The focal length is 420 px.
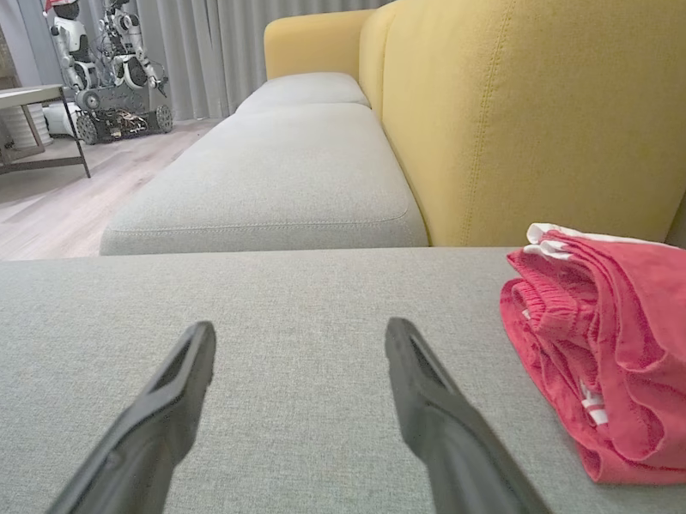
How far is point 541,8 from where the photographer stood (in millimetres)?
521

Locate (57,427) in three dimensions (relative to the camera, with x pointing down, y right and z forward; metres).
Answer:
(0.113, -0.189, 0.250)

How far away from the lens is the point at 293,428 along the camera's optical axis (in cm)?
25.2

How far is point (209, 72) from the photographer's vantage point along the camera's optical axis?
363.4 cm

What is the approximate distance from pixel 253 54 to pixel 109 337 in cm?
375.6

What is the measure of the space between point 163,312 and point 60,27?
12.577ft

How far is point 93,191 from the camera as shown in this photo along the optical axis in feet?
6.594

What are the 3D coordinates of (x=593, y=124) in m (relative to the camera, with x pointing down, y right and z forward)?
(-0.159, 0.301, 0.560)

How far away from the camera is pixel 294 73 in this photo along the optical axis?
2875mm

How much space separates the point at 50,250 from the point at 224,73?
272.0 centimetres

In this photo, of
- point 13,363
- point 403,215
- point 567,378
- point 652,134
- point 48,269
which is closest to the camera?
point 567,378

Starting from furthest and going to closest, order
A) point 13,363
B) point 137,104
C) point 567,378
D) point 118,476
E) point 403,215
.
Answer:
point 137,104 > point 403,215 > point 13,363 > point 567,378 > point 118,476

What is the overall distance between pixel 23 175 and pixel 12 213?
2.458ft

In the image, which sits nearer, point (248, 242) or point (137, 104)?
point (248, 242)

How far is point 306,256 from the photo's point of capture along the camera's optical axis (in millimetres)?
488

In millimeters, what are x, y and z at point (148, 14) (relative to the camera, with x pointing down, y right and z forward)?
(-1965, -1569, 3415)

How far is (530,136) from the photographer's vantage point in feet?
1.870

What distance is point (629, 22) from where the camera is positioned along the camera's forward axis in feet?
1.696

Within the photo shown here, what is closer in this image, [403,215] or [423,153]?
[403,215]

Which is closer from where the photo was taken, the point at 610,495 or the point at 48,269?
the point at 610,495

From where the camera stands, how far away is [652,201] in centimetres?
61.0

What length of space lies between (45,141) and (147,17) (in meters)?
1.307

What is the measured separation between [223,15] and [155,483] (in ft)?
13.303
